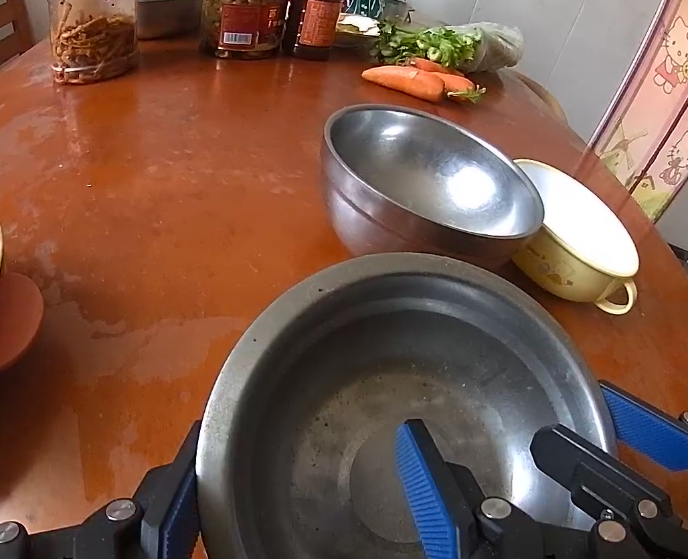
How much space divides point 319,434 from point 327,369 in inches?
0.90

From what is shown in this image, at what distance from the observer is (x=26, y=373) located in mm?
134

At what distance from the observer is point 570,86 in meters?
1.303

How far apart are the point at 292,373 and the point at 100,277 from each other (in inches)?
4.74

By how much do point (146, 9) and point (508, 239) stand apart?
19.70 inches

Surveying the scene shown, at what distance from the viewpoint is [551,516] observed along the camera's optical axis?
117 millimetres

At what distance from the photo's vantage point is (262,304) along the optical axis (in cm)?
19.1

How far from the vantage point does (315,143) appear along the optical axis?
305mm

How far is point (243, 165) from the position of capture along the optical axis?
0.264 m

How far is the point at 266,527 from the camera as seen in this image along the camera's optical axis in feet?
0.330

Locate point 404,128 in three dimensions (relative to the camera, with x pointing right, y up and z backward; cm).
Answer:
(3.7, 9.1, -23.3)

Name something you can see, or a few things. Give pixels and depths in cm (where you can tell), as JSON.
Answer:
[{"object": "sauce bottle", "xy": [317, 9], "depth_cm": 40.0}, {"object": "round brown table", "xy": [156, 177], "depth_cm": 23.8}, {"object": "deep steel bowl", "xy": [424, 183], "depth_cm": 23.2}, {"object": "yellow handled bowl", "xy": [578, 244]}, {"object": "wide steel basin", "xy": [384, 364], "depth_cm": 15.1}]

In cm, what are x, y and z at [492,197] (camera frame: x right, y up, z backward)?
(8.6, 4.8, -22.4)

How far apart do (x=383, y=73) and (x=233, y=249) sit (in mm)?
318

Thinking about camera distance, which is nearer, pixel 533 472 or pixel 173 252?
pixel 533 472

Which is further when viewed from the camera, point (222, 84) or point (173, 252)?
point (222, 84)

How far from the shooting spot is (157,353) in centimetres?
16.0

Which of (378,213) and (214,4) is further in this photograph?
(214,4)
